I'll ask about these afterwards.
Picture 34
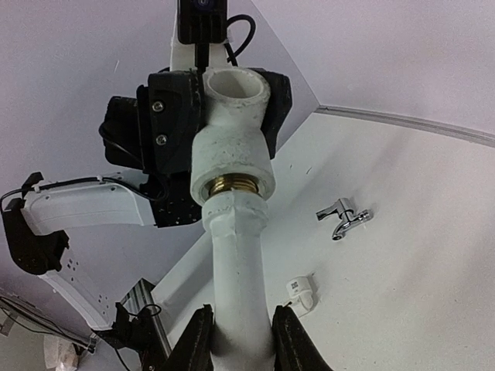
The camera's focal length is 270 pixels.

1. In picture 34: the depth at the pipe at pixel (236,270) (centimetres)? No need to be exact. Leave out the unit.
9
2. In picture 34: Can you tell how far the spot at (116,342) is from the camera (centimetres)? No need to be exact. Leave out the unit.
46
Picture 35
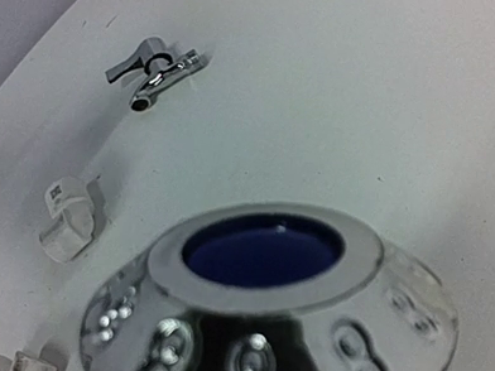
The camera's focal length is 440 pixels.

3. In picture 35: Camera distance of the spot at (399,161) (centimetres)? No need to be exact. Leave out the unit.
28
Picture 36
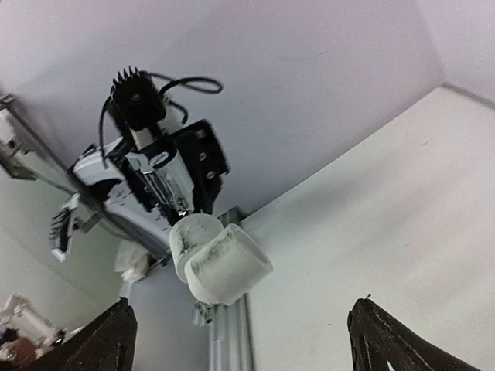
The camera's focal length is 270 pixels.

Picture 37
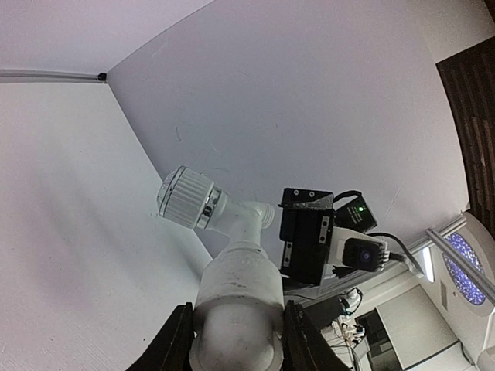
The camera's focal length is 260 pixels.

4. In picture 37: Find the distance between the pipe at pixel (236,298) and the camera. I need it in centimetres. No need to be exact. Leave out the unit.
9
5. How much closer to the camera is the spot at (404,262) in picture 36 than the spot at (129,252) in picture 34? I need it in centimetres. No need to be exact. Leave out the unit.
29
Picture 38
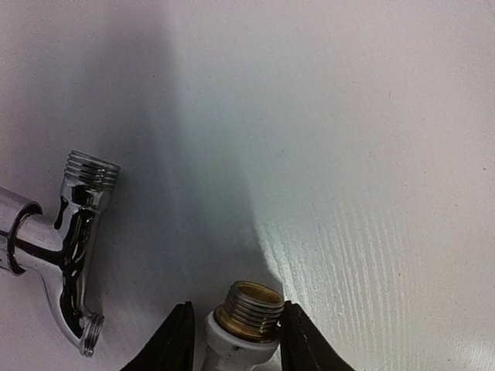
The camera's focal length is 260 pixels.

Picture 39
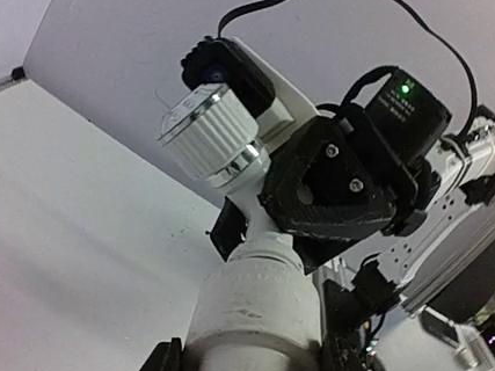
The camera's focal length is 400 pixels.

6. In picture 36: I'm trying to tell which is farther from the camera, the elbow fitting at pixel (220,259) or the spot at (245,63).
spot at (245,63)
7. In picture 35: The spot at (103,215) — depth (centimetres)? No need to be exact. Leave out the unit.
35
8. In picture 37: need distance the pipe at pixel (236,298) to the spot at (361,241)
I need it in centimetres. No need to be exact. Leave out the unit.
24
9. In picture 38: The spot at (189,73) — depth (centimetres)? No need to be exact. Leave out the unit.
10
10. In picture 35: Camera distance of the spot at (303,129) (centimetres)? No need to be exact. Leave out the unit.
32
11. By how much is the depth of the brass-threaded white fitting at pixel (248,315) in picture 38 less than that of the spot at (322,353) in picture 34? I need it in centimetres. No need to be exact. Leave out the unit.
25
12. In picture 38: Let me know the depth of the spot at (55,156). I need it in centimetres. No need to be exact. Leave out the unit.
9
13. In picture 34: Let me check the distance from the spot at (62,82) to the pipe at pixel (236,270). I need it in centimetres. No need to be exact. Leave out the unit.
60
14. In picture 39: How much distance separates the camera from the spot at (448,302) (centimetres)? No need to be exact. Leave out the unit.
139
